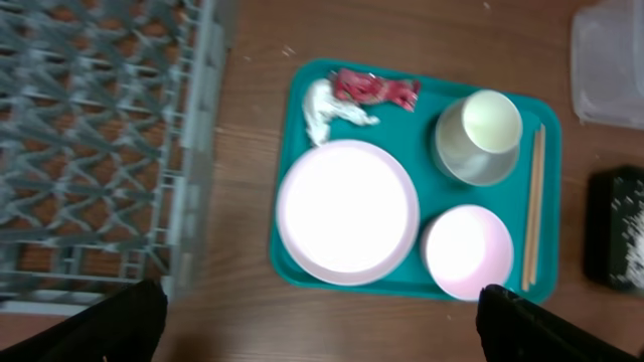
Q1. In the real world, how wide is the small white plate at pixel (347, 197)? [cm] Number only.
A1. 18.8

Q2. Estimate how far from the lens the small white plate at pixel (347, 197) is. [cm] Number only.
A2. 44.0

Q3. Camera distance of the teal tray? [cm] Number only.
A3. 46.5

